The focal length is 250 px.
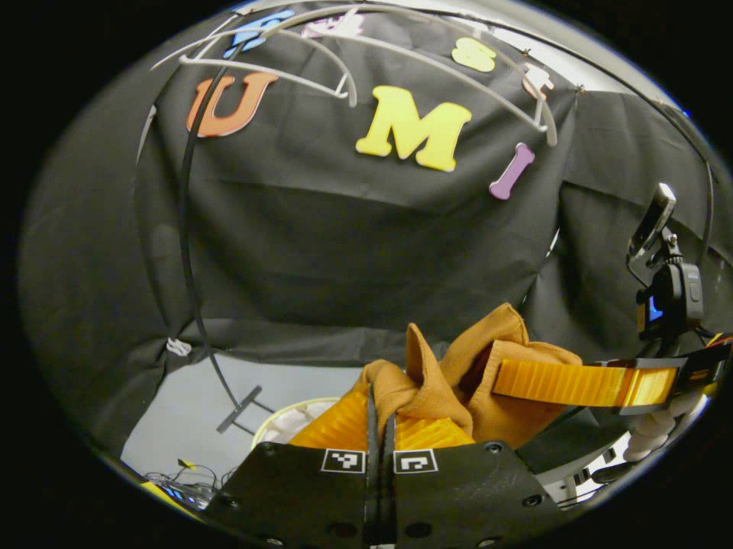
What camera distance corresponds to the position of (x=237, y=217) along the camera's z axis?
0.702 metres

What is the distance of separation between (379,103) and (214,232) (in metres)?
0.696

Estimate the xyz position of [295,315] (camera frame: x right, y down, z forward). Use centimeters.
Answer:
(-28.7, 18.5, 94.6)

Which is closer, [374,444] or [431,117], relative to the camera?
[374,444]

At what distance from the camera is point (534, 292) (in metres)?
0.909

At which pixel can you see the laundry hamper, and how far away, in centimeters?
(293, 416), 42.5 centimeters

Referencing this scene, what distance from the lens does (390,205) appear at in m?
0.727

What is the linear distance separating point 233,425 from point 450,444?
0.976m

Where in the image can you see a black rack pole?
(189, 252)

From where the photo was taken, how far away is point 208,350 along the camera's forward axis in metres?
0.506

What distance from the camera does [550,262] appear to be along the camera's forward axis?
841 millimetres

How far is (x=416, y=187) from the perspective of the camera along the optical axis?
0.703 meters

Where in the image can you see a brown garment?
(477,381)

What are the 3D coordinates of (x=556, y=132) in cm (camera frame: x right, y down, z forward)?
(71.0, -63.6, 55.8)

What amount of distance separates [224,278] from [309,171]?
54.7 centimetres

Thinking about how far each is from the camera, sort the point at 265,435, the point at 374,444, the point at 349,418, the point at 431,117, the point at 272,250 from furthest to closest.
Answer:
1. the point at 272,250
2. the point at 431,117
3. the point at 265,435
4. the point at 349,418
5. the point at 374,444

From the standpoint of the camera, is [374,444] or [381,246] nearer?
[374,444]

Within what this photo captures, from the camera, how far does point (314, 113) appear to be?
0.559 m

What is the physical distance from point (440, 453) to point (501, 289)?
41.52 inches

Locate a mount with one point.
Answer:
(663, 281)

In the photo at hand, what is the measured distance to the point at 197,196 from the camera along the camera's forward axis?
0.624 meters

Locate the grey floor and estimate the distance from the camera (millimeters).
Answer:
(201, 412), 644 millimeters
